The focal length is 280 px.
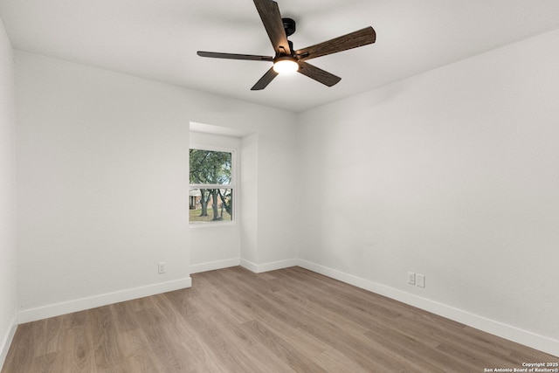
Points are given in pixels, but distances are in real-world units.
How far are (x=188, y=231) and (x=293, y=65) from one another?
2456 mm

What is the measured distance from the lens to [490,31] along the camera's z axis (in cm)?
229

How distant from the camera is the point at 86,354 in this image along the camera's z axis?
85.4 inches

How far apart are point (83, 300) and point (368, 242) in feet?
10.6

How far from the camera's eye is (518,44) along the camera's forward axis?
7.92ft

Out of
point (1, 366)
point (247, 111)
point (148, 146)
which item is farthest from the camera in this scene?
point (247, 111)

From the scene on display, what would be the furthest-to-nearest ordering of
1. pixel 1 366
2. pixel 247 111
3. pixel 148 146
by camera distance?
pixel 247 111 > pixel 148 146 > pixel 1 366

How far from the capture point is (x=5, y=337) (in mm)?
2162

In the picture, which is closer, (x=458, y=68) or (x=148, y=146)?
(x=458, y=68)

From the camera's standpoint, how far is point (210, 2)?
6.44 ft

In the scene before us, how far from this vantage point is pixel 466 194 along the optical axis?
271 centimetres

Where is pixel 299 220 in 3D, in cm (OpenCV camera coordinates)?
(32, 56, 470)

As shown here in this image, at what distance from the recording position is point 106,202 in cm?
307

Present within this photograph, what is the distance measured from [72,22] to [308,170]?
3.26m

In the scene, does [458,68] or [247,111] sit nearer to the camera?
[458,68]

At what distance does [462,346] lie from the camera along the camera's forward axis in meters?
2.29

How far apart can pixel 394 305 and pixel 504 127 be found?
204cm

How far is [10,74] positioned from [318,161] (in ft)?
11.6

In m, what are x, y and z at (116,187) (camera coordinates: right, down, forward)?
(-1.79, 0.01, 3.14)

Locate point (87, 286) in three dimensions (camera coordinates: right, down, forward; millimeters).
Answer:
(-1998, 1038, 2967)

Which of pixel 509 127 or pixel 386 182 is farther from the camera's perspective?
pixel 386 182

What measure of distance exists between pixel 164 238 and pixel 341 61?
2.83 metres

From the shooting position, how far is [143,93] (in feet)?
10.8
